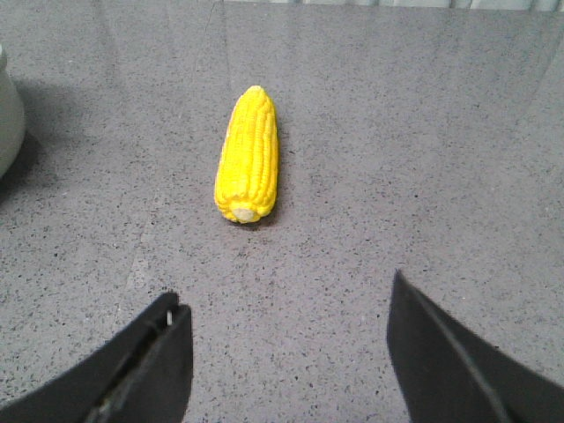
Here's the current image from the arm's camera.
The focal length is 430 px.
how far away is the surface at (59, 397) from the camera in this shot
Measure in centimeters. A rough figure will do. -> approximately 7 cm
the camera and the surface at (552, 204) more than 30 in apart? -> no
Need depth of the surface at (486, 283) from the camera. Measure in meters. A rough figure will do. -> approximately 0.34 m
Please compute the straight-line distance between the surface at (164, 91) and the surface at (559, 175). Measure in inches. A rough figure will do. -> approximately 17 in
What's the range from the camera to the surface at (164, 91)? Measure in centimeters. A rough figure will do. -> approximately 51 cm
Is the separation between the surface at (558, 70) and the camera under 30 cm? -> no
